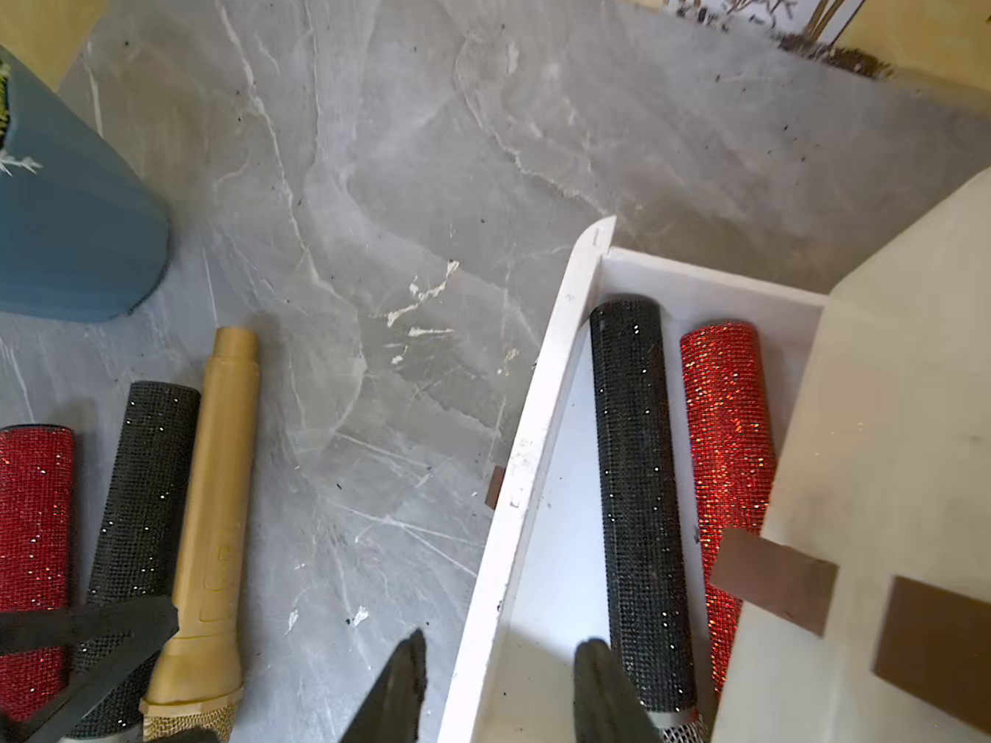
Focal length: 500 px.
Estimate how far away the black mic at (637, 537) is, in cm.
23.7
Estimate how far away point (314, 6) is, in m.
0.388
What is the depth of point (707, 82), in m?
0.340
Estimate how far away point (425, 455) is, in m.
0.314
